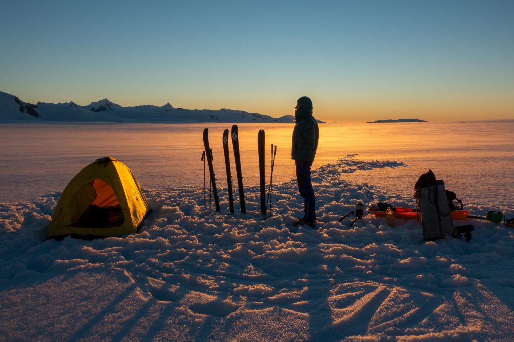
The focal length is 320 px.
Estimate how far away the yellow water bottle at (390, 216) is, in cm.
541.8
